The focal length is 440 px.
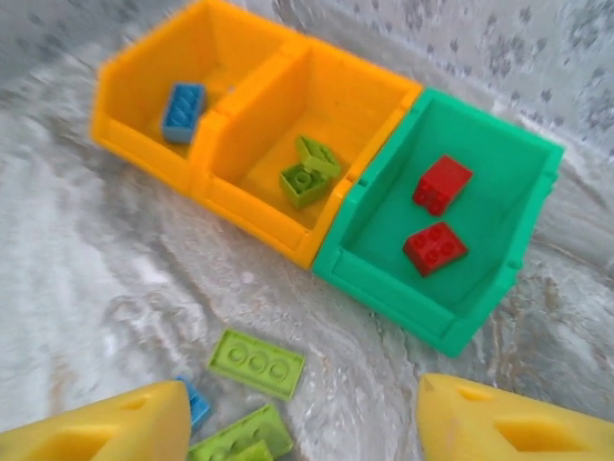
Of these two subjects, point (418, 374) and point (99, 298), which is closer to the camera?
point (418, 374)

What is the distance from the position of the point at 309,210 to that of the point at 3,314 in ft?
0.853

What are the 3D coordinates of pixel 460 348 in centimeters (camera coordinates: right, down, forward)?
(10.5, 8.0, 29.7)

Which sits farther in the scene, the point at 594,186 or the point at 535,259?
the point at 594,186

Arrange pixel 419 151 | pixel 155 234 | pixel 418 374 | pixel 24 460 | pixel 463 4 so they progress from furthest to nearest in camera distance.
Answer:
pixel 463 4 > pixel 419 151 > pixel 155 234 > pixel 418 374 > pixel 24 460

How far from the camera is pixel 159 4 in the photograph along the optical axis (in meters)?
0.622

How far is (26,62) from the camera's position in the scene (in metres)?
0.531

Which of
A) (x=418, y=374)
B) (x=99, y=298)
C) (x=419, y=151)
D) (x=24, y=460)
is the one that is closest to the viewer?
(x=24, y=460)

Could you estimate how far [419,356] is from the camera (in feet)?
1.078

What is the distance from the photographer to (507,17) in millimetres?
443

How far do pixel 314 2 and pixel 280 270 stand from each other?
0.392 m

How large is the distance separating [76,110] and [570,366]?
51.2cm

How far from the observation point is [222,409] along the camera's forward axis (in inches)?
11.90

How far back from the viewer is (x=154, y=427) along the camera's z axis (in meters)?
0.073

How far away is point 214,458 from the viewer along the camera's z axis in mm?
278

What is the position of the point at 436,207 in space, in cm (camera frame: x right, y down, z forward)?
(11.4, -2.0, 38.2)

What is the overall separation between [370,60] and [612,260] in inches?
12.74

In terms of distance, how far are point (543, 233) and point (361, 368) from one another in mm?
210

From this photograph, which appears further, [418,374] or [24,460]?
[418,374]

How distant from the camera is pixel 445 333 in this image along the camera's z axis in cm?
29.8

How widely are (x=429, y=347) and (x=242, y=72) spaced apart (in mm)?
339

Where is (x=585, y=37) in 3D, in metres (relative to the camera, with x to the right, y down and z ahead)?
(0.259, -0.180, 0.406)

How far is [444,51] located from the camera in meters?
0.517
